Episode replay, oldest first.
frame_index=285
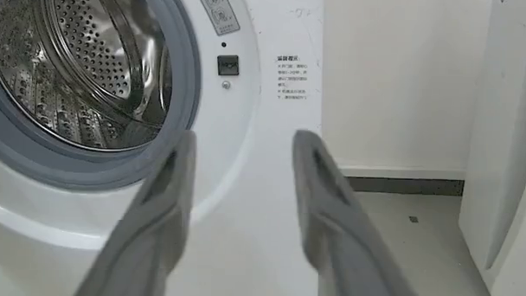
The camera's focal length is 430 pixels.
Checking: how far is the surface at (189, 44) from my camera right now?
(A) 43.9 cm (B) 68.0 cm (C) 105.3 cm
A
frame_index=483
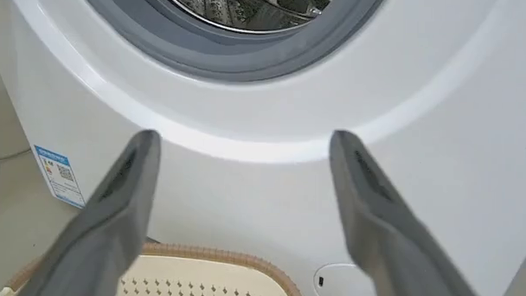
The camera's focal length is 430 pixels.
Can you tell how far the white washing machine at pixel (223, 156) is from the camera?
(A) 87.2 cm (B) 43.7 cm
B
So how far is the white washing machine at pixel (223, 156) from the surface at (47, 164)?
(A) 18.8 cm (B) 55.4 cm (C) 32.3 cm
C
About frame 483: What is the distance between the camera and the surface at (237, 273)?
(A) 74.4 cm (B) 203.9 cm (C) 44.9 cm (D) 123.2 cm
C
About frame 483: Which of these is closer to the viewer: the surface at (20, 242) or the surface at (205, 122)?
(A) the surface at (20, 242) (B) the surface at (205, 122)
B
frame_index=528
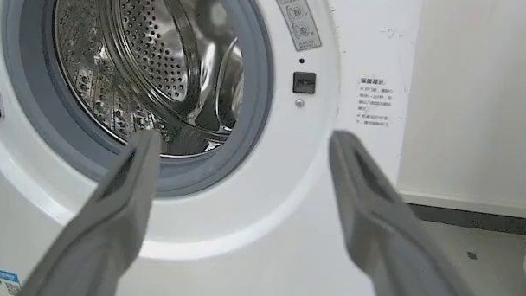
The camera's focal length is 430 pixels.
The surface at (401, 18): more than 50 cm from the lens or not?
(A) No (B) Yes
A
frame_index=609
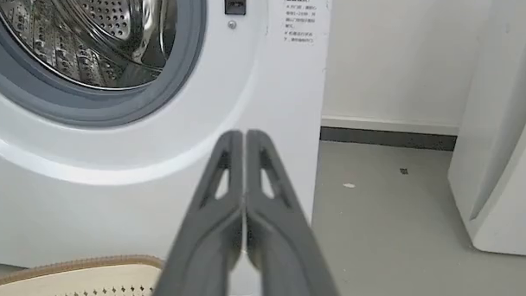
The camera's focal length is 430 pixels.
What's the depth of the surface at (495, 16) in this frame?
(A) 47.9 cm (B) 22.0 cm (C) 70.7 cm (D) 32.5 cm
C
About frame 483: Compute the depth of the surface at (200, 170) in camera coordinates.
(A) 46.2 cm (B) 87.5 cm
A
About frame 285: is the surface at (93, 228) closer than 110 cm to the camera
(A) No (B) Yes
B
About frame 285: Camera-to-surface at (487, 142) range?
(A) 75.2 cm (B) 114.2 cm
A
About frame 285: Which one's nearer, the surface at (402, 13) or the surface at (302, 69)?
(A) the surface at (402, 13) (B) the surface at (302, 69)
B
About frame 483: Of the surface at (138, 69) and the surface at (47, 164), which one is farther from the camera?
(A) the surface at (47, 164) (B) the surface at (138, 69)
A
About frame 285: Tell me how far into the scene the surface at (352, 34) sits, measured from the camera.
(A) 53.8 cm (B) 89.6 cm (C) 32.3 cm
B
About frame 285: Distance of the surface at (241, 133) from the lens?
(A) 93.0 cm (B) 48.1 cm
B
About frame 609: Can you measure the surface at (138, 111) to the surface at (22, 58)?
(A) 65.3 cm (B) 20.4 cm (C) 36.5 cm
B
